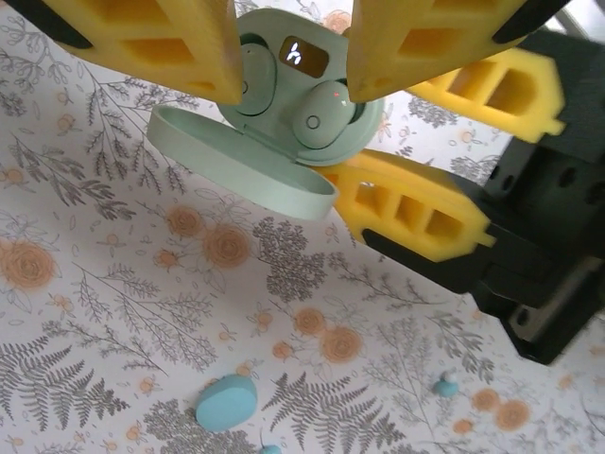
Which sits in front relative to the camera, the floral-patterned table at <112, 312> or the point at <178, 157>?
the point at <178, 157>

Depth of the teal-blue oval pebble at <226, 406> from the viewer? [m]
0.341 m

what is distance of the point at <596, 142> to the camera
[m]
0.093 m

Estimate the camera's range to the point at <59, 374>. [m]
0.346 m

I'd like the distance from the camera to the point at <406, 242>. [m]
0.118 m

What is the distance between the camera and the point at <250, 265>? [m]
0.332 m

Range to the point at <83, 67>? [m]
0.281 m

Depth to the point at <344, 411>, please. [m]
0.382 m

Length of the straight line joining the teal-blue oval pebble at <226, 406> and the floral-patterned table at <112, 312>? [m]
0.135 m

